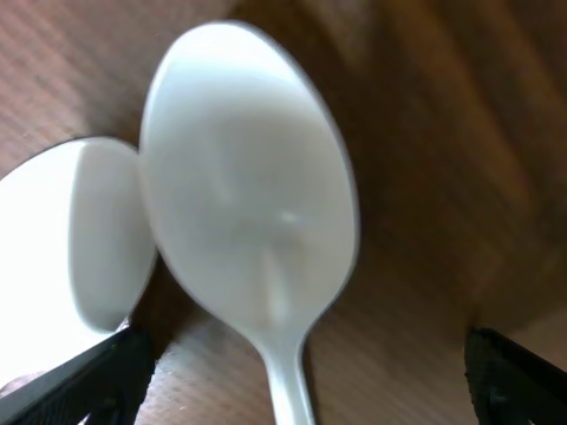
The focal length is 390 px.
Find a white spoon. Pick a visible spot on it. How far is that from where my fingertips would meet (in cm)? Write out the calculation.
Where the fingertips would meet: at (300, 349), depth ≈ 9.5 cm
White spoon: at (247, 181), depth ≈ 6.9 cm
Ahead = object depth − fingertip depth = 6.9 − 9.5 = -2.6 cm
Right of the fingertips ≈ -0.9 cm
Down from the fingertips ≈ -3.9 cm
Distance = √(ahead² + right² + down²) = √((-2.6)² + (-0.9)² + (-3.9)²) = 4.8 cm
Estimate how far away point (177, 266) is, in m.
0.08
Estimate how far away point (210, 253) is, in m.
0.08
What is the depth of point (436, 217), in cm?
8.5
